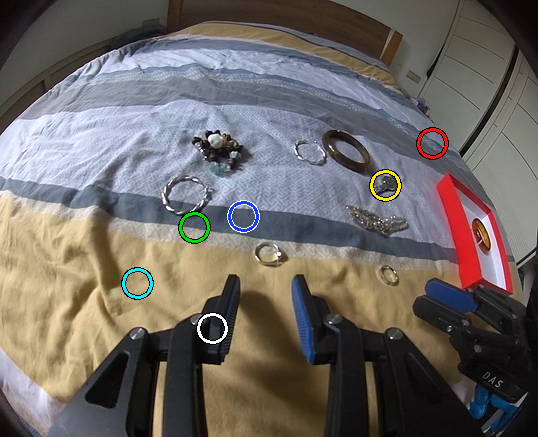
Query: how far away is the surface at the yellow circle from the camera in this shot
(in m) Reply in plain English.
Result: Looks like 0.239 m.
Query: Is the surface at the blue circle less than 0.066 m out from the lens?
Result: No.
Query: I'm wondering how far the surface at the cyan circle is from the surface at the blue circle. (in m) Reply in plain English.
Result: About 0.095 m.
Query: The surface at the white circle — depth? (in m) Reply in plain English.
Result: The depth is 0.074 m.
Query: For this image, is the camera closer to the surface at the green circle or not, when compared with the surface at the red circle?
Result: Yes.
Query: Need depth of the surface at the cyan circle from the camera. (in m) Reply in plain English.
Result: 0.119 m from the camera.
